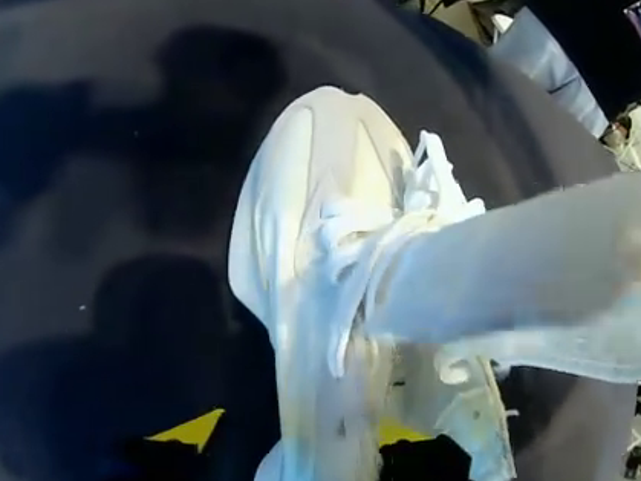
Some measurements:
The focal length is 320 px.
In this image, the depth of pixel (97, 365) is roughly 0.132 m.
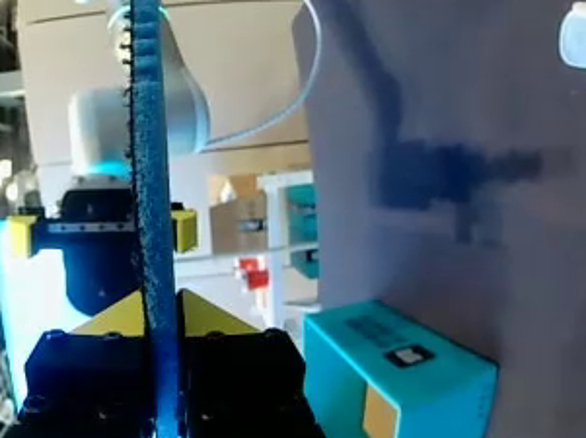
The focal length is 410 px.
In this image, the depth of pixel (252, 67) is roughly 2.107 m.
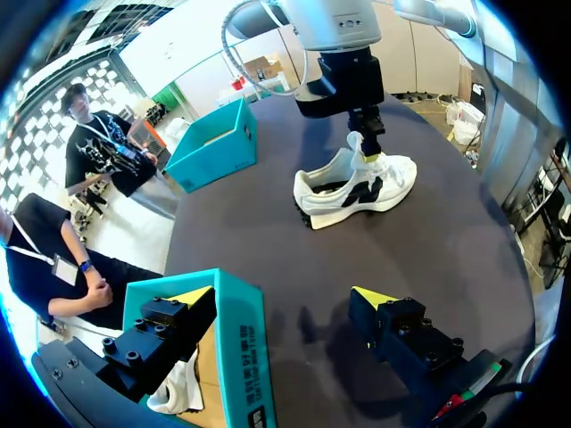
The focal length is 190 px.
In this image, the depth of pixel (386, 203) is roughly 0.350 m.
